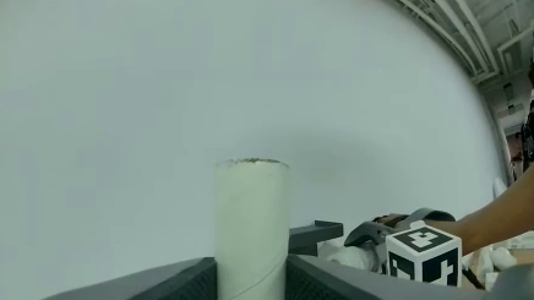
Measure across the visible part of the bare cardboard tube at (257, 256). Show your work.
True size ≈ 4.3 cm
Edges: (214, 256), (287, 256)
Size in the image = 287 - 214 = 73 px
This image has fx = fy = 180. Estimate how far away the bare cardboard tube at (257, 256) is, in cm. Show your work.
Distance from the camera = focal length × true size / size in the image = 180 × 4.3 / 73 = 10.6 cm
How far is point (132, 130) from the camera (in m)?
0.300
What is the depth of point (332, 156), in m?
0.413
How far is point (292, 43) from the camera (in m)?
0.450
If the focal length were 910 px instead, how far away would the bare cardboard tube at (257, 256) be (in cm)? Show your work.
Distance from the camera = focal length × true size / size in the image = 910 × 4.3 / 73 = 53.6 cm
